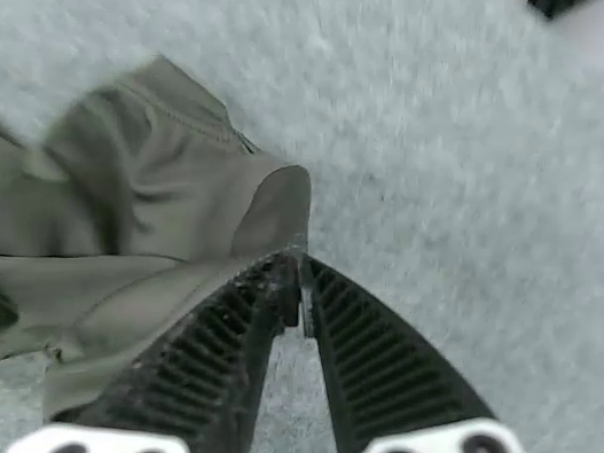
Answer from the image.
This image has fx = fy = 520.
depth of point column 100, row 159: 0.255 m.
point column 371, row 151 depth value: 0.314 m.
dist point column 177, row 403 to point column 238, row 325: 0.024 m.
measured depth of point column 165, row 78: 0.273 m.
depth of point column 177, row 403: 0.088 m.
